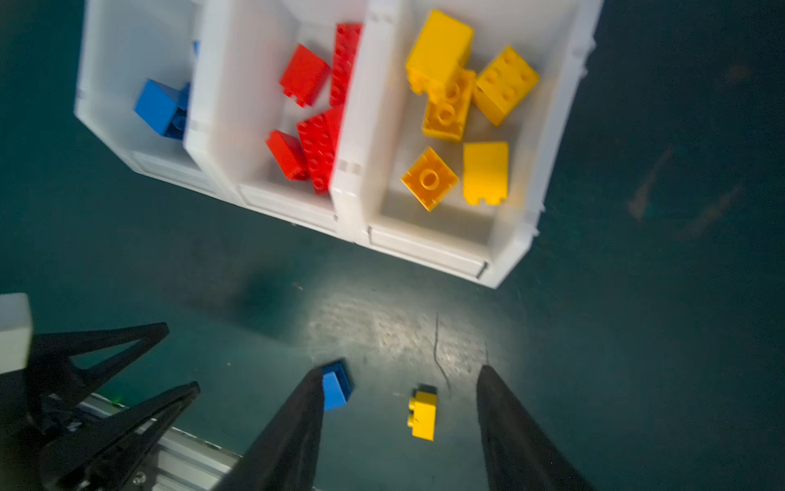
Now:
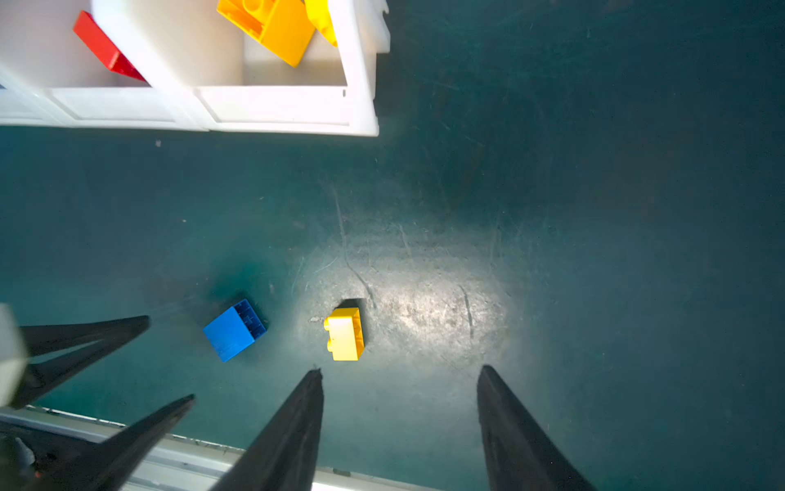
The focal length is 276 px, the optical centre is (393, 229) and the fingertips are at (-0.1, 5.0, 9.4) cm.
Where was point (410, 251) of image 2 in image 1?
[489, 362]
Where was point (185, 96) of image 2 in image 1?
[359, 228]
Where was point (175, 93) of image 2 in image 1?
[352, 226]
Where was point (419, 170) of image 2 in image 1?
[510, 306]
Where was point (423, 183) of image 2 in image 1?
[511, 316]
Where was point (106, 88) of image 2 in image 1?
[290, 199]
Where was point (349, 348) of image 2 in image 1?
[428, 429]
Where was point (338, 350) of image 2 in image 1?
[417, 428]
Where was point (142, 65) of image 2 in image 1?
[343, 211]
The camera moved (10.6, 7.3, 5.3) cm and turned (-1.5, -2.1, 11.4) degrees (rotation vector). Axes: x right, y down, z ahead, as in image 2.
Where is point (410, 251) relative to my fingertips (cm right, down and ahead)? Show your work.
Match in image 1: (489, 362)
Lens distortion: small
Without the rotation = (489, 362) rotated by (1.5, 2.1, -11.4) degrees = (523, 333)
Disparity in x = 523 - 410 = 113 px
Pixels from centre = 523 - 393 = 130 px
Depth = (focal length · move right - pixels from centre · move ahead) / disparity = (276 · 10.6 - 130 · 5.3) / 113 = (2925.6 - 689) / 113 = 2236.6 / 113 = 19.8 cm
Right of the camera = (x - centre x) · depth / focal length = (410 - 393) · 19.8 / 276 = 1.2 cm
Down from the camera = (y - centre y) · depth / focal length = (251 - 229) · 19.8 / 276 = 1.6 cm
Offset = (right, down, depth) - fingertips = (1.2, 1.6, 19.8) - (-0.1, 5.0, 9.4) = (1.3, -3.4, 10.4) cm
Would closing now pinch that exact spot? no
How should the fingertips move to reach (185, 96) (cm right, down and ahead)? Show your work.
Match in image 1: (359, 228)
Lens distortion: small
Without the rotation = (359, 228) rotated by (1.5, 2.1, -11.4) degrees = (369, 227)
Disparity in x = 369 - 185 = 184 px
Pixels from centre = 369 - 393 = -24 px
Depth = (focal length · move right - pixels from centre · move ahead) / disparity = (276 · 10.6 - (-24) · 5.3) / 184 = (2925.6 - (-127.2)) / 184 = 3052.8 / 184 = 16.6 cm
Right of the camera ≈ -12.6 cm
Down from the camera ≈ -7.5 cm
Offset = (right, down, depth) - fingertips = (-12.6, -7.5, 16.6) - (-0.1, 5.0, 9.4) = (-12.5, -12.5, 7.2) cm
Would closing now pinch that exact spot? no
